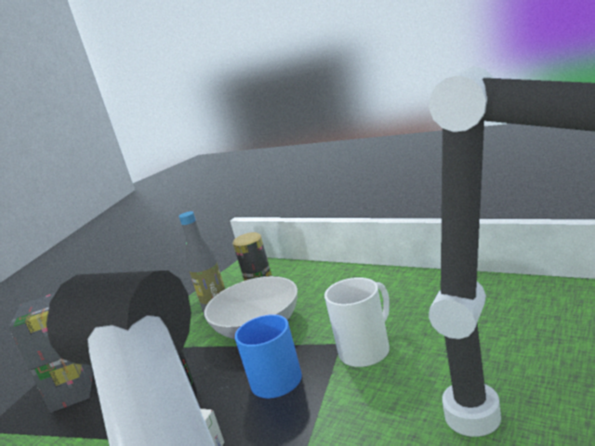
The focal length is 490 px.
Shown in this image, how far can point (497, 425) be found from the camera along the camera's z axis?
606 mm

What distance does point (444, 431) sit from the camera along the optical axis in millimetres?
624

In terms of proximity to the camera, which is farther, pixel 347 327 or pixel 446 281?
pixel 347 327

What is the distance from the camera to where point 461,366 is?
586 mm

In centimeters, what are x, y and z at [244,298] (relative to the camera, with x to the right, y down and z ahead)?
(-11.0, 15.9, 102.9)

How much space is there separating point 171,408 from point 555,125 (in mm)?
384

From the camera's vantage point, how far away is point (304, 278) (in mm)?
1123

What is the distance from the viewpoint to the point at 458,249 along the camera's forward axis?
1.727ft

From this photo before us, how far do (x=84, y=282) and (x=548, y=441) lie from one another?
21.39 inches

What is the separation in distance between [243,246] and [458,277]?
2.003ft

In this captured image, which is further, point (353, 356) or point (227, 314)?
point (227, 314)

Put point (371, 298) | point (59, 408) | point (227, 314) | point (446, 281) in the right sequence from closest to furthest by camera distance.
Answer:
point (446, 281) → point (371, 298) → point (59, 408) → point (227, 314)

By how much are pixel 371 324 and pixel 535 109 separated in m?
0.430

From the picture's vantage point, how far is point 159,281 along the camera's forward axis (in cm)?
36.1

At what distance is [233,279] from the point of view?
1207 millimetres

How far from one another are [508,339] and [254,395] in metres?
0.406

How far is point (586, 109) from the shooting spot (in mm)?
405

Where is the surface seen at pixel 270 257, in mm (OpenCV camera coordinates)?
(-71, 91, 1280)

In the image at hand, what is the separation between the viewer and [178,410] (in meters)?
0.282

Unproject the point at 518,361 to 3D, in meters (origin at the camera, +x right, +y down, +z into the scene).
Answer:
(0.320, 0.201, 0.711)

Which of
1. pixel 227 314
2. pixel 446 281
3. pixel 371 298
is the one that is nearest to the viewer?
pixel 446 281

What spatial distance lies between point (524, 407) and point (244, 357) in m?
0.392

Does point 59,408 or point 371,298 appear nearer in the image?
point 371,298
